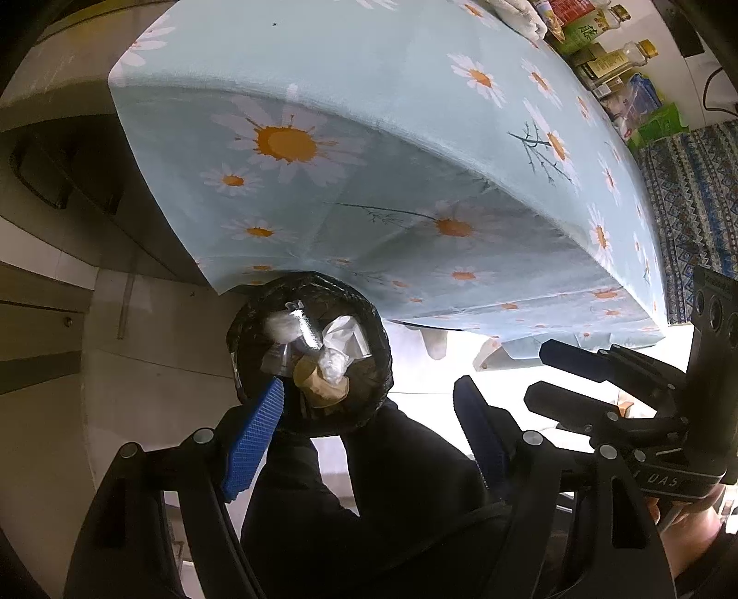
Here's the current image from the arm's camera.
(1) the depth at the surface at (144, 419)?
1) 0.140 meters 2) 1.446 meters 3) 0.305 meters 4) 0.664 meters
Solution: 4) 0.664 meters
(2) Between the silver wrapper @ (304, 327) and the light blue daisy cloth @ (393, 91), what's closest to the camera?
1) the silver wrapper 2) the light blue daisy cloth
Solution: 2) the light blue daisy cloth
(3) What distance separates the white wad @ (282, 327) from the camera?
1) 0.279 meters 2) 0.449 meters
Solution: 2) 0.449 meters
(4) Answer this for the image: the surface at (542, 143) closer to the camera than the surface at (290, 327)?
1) No 2) Yes
Solution: 2) Yes
(5) Would the black bag @ (369, 323) be more than 0.71 meters from the camera in this shot?
1) No 2) Yes
Solution: 1) No
(6) For this image, is the camera closer to the surface at (346, 233) or not, when compared with the surface at (435, 369)?
1) Yes 2) No
Solution: 1) Yes
(7) Depth ordering question: the surface at (318, 301) in front of the surface at (424, 72) relative to the camera?
1) Yes 2) No
Solution: 2) No
(8) Measure the straight-line distance from the white wad @ (282, 327) to the silver wrapper @ (304, 327).
1) 0.018 meters 2) 0.037 meters
Solution: 2) 0.037 meters
